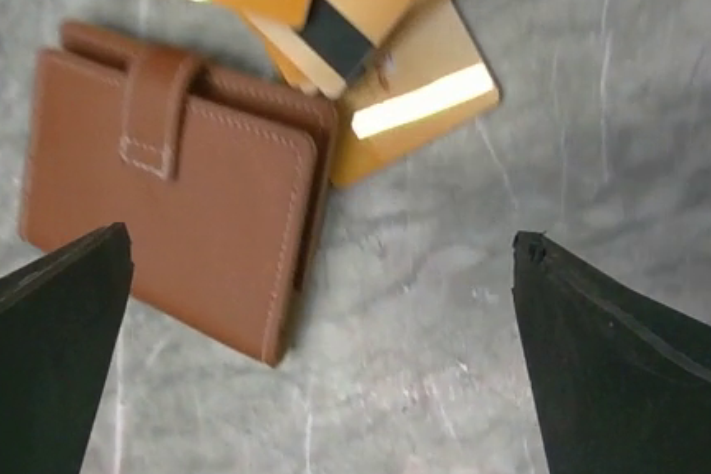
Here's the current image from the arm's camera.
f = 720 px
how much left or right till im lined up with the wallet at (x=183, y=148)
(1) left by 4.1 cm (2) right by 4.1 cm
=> 1
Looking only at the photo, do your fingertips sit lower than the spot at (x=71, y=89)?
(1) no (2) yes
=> 2
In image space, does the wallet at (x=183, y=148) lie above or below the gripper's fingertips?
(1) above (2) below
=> 1
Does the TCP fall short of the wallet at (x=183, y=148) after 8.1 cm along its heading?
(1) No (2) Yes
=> 1
